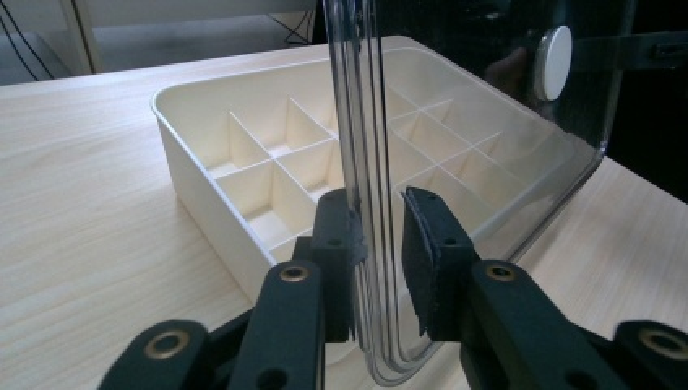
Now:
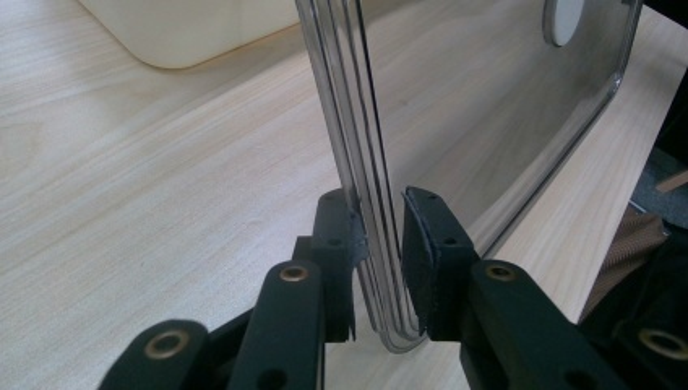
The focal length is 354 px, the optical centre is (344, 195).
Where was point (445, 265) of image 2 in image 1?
on the gripper
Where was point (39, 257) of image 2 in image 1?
out of view
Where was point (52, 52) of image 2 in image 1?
hidden
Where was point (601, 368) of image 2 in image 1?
on the gripper
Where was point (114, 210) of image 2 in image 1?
out of view
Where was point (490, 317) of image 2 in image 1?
on the gripper
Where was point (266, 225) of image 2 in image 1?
out of view
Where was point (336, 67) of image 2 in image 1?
moved
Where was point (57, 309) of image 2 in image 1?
out of view
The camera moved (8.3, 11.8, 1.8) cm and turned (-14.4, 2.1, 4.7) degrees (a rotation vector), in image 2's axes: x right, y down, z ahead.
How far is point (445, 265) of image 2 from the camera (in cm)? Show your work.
Same point in image 1: it moves with the camera, so can't triangulate
Estimated depth ≈ 7.7 cm
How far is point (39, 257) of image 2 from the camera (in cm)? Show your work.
Same point in image 1: out of view, so can't triangulate
Estimated depth ≈ 14.2 cm
